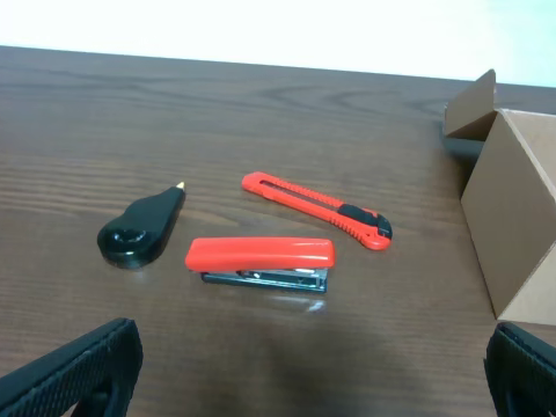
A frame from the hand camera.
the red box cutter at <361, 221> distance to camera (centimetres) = 31.9
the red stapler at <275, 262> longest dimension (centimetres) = 10.0
